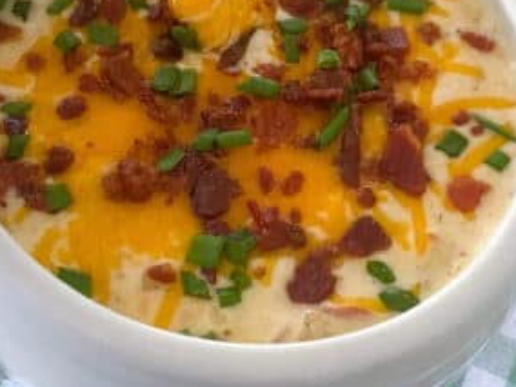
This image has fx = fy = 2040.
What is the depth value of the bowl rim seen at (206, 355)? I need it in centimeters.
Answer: Its depth is about 35.7 centimeters.
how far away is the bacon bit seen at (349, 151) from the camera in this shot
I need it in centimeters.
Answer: Its depth is about 39.8 centimeters.
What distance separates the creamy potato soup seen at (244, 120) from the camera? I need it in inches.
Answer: I'd say 15.8 inches.
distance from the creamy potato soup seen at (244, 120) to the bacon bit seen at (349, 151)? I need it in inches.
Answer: Around 0.9 inches.
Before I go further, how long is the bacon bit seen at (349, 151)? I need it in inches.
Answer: Roughly 0.6 inches at its longest.
